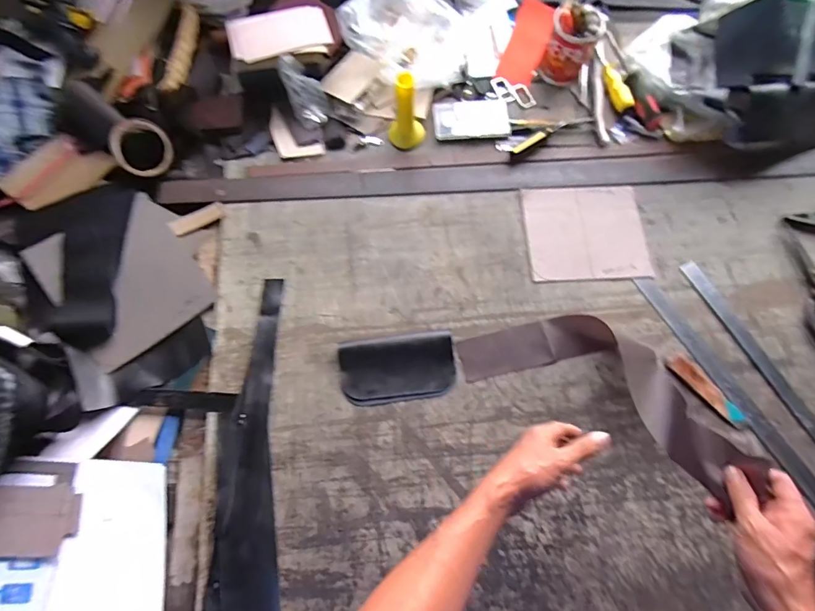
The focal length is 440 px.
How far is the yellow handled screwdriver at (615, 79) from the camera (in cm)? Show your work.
Edges: (596, 45), (627, 111)
Real span parallel to the image plane: about 13.2 cm
Span in pixels = sqrt((627 - 596)^2 + (111 - 45)^2) = 73 px
Depth = focal length * real span / span in pixels = 440 * 13.2 / 73 = 79.6 cm
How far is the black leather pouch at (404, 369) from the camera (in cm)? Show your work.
Edges: (340, 376), (455, 361)
Real span parallel to the image plane: about 16.5 cm
Span in pixels = sqrt((455 - 340)^2 + (376 - 361)^2) = 116 px
Depth = focal length * real span / span in pixels = 440 * 16.5 / 116 = 62.6 cm
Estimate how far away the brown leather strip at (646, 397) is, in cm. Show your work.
Edges: (465, 339), (766, 498)
Real span parallel to the image plane: about 46.5 cm
Span in pixels = sqrt((766 - 465)^2 + (498 - 339)^2) = 340 px
Depth = focal length * real span / span in pixels = 440 * 46.5 / 340 = 60.2 cm
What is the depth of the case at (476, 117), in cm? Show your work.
Edges: (433, 122), (509, 118)
Real span parallel to the image plane: about 13.3 cm
Span in pixels = sqrt((509 - 433)^2 + (122 - 118)^2) = 76 px
Depth = focal length * real span / span in pixels = 440 * 13.3 / 76 = 77.0 cm
